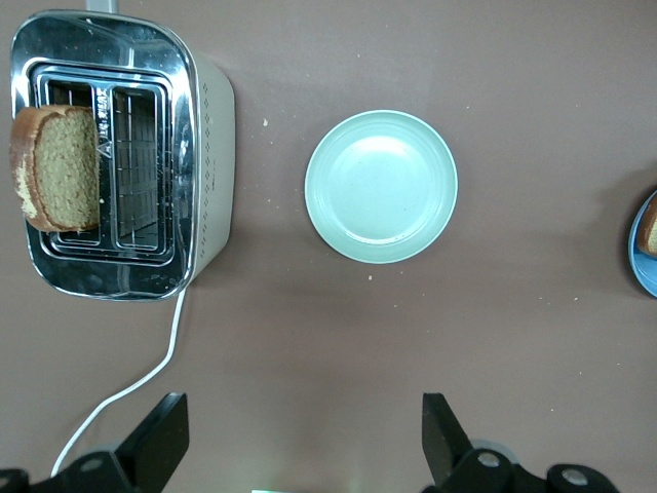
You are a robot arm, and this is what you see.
Using the camera axes x forward, y right, z up, what are the x, y, z coordinates of the bread slice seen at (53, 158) in inches? -> (12.4, -8.7, 2.9)
Tell me where the toaster is, measured from the fingertips: x, y, z in inches, camera axes x forward, y right, z up. -> (6.5, -5.2, 7.3)
